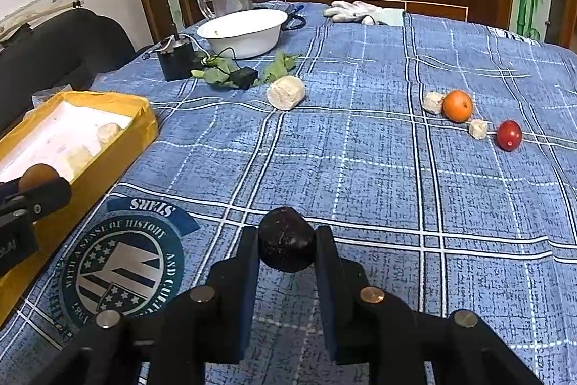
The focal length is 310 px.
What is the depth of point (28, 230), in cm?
9.7
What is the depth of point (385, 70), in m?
0.400
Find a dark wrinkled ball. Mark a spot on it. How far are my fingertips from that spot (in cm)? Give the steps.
Where the fingertips would meet: at (286, 244), depth ~ 12.9 cm
Dark wrinkled ball: at (285, 240), depth ~ 11.1 cm
Forward = object depth - fingertip depth = 11.1 - 12.9 = -1.8 cm
Right of the fingertips ~ 0.0 cm
Down from the fingertips ~ -0.7 cm
Straight-line distance = sqrt(forward**2 + right**2 + down**2) = sqrt((-1.8)**2 + 0.0**2 + (-0.7)**2) = 1.9 cm
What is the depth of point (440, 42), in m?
0.458
